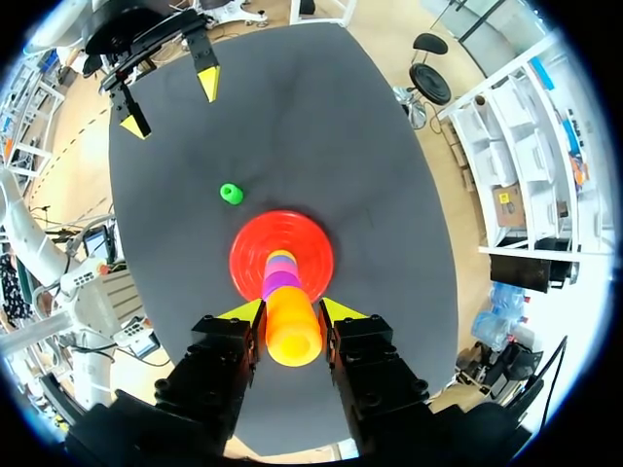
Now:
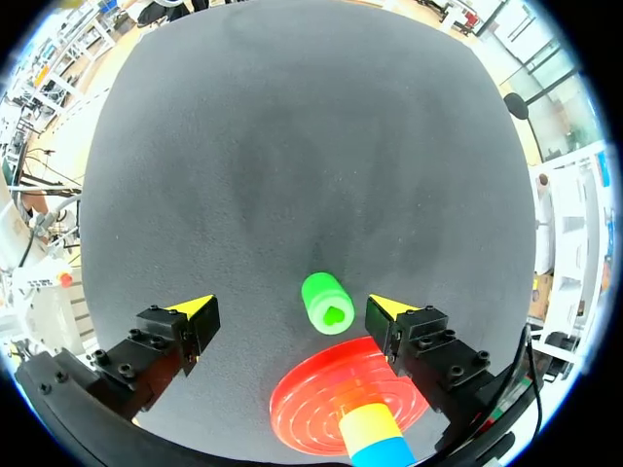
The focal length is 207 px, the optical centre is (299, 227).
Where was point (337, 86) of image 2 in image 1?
[226, 110]
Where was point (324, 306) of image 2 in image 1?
[223, 189]
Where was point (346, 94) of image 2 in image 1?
[231, 113]
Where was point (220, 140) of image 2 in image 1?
[184, 153]
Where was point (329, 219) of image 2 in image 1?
[231, 168]
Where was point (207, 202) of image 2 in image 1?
[185, 178]
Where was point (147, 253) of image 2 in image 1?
[163, 210]
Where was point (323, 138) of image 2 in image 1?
[223, 138]
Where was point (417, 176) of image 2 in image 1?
[269, 137]
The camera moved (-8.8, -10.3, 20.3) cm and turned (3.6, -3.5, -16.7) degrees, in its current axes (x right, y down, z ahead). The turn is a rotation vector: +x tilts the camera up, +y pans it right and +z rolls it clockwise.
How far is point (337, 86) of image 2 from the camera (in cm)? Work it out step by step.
Same point in image 1: (226, 110)
Lens distortion: too large to triangulate
Estimated depth ≈ 15.6 cm
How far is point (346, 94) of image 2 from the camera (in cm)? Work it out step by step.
Same point in image 1: (231, 113)
Lens distortion: too large to triangulate
Estimated depth ≈ 15.5 cm
